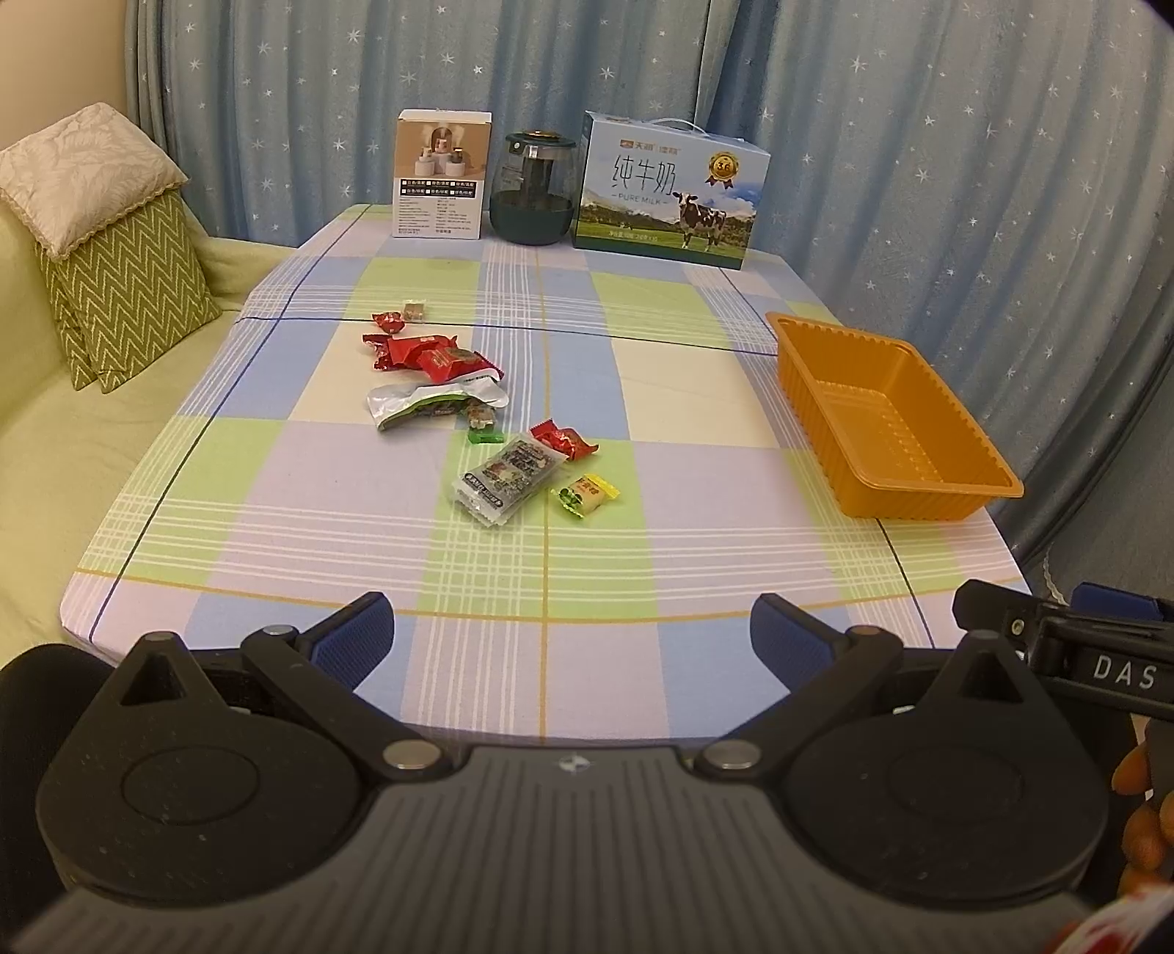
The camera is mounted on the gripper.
Which way, left or right, should the robot turn its wrist to bring the orange tray at x=887, y=412 to the middle of the picture? -> right
If a hook dragged the orange tray at x=887, y=412 horizontally until it lined up with the picture's centre, would it move right or left? -> left
